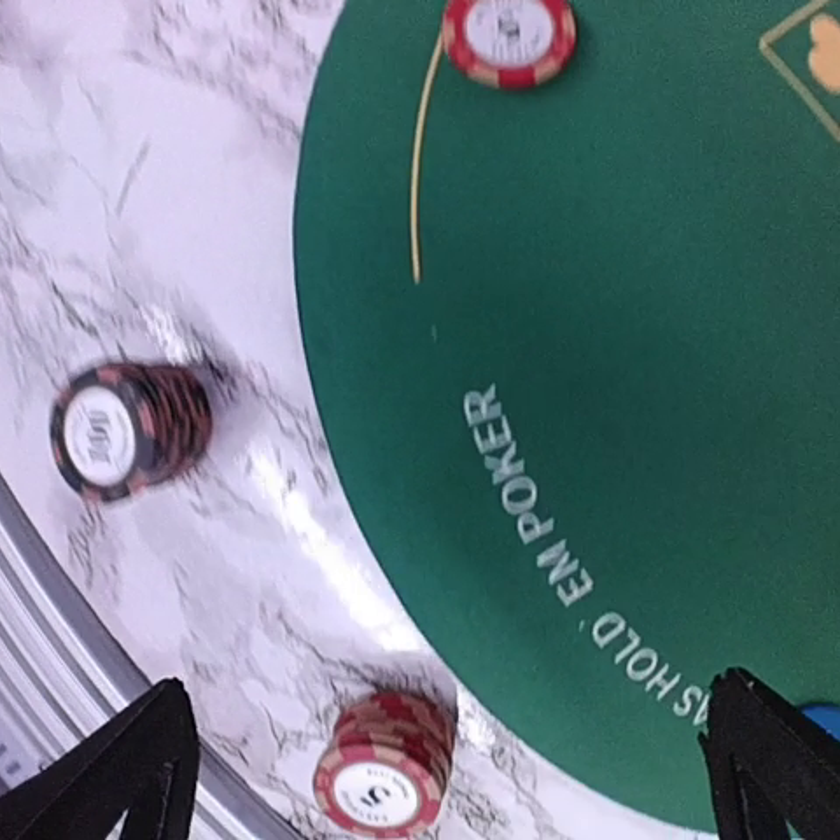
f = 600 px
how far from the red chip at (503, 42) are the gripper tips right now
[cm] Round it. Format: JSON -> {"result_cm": 17}
